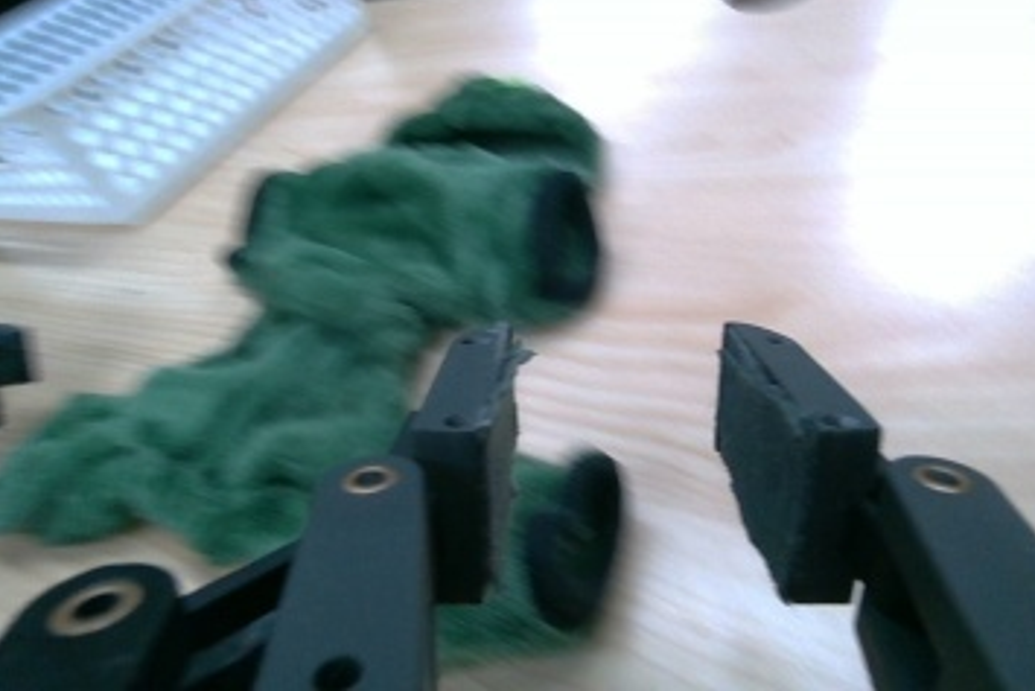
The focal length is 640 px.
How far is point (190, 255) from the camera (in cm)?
33.4
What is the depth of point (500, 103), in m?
0.292
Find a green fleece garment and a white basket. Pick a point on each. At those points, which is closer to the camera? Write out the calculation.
Green fleece garment: pixel (424, 240), depth ≈ 24.4 cm
White basket: pixel (115, 83), depth ≈ 35.1 cm
Compare the depths: 24.4 < 35.1
Answer: green fleece garment
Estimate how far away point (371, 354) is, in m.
0.218
